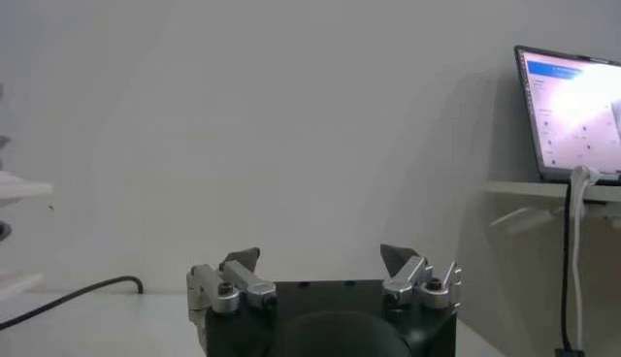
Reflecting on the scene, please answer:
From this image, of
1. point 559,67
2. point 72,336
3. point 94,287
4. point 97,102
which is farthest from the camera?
point 559,67

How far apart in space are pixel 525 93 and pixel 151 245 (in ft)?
2.188

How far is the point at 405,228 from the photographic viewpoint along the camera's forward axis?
0.569 meters

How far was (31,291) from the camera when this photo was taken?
47.7cm

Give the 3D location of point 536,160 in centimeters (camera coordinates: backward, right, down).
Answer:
(-50.1, 35.3, -3.7)

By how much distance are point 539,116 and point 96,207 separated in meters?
0.728

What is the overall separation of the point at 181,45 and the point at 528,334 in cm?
81.4

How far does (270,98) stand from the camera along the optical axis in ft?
1.727

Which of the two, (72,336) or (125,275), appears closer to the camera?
(72,336)

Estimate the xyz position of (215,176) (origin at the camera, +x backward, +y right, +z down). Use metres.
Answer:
(-0.517, -0.157, -0.013)

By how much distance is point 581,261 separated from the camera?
0.596 metres

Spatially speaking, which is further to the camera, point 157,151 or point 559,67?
point 559,67

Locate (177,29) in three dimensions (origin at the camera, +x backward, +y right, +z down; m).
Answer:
(-0.500, -0.214, -0.244)

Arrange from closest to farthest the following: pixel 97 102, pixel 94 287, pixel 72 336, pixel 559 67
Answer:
pixel 72 336 < pixel 94 287 < pixel 97 102 < pixel 559 67

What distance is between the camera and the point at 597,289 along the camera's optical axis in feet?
1.977

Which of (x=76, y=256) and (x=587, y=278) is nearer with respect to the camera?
(x=76, y=256)

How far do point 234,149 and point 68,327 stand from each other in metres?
0.317

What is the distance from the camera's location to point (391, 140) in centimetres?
56.1

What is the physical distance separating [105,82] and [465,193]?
2.072ft

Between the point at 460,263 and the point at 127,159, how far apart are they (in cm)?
59.9

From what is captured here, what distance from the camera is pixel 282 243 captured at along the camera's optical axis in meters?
0.536

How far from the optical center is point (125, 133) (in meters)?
0.494

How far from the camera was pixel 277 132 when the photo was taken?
0.530 meters
